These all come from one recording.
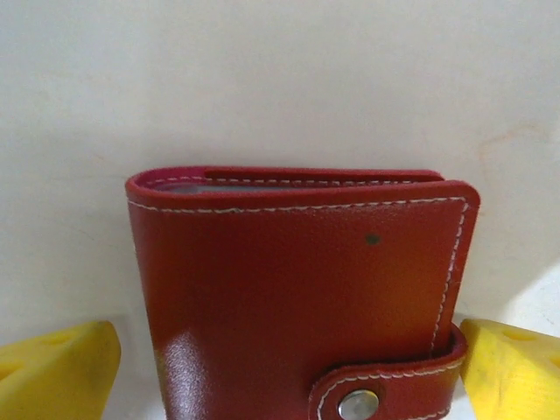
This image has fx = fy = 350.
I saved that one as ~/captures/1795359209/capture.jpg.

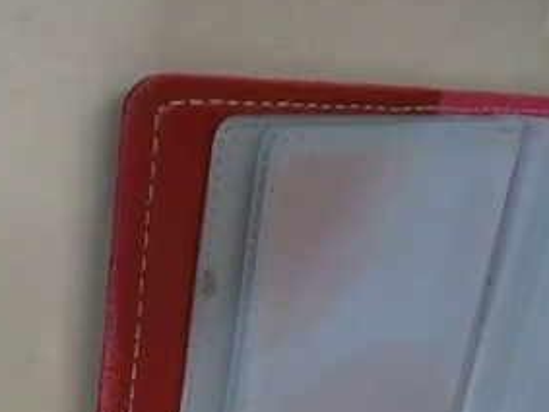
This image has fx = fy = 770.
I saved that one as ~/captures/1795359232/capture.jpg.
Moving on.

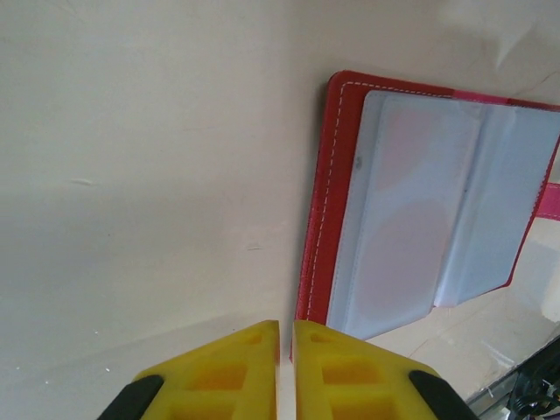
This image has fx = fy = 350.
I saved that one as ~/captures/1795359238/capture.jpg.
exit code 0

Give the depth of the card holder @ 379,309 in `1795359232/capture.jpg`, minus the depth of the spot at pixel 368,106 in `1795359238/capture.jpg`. 0.8 in
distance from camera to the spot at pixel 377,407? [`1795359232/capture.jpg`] 5.1 in
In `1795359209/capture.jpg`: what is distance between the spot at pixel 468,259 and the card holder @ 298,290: 2.1 in
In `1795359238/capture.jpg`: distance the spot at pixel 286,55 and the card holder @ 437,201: 3.3 in
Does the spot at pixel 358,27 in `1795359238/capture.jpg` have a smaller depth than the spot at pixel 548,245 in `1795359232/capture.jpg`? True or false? true
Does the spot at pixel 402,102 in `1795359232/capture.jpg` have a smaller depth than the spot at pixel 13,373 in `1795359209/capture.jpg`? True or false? false
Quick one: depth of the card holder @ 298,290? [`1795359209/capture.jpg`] 2.8 in
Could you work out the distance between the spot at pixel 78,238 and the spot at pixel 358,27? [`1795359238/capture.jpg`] 3.7 in
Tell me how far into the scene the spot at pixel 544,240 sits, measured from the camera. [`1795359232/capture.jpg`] 6.0 in
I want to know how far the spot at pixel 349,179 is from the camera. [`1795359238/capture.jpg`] 4.2 in
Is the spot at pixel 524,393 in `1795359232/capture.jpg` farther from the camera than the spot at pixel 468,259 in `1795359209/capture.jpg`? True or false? true
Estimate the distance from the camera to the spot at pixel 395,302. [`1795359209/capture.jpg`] 3.0 in
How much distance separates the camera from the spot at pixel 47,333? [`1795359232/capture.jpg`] 3.7 in
